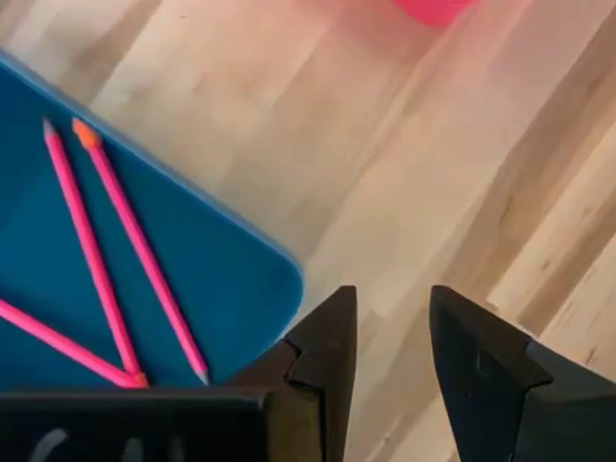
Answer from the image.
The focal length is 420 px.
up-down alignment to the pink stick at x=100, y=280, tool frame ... 5.5 centimetres down.
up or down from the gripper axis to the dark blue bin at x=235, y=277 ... Down.
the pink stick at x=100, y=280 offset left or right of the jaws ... 16.9 centimetres left.
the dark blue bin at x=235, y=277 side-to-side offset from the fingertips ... 8.9 centimetres left.
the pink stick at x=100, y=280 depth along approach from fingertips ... 12.8 centimetres.
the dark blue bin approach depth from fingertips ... 13.6 centimetres.
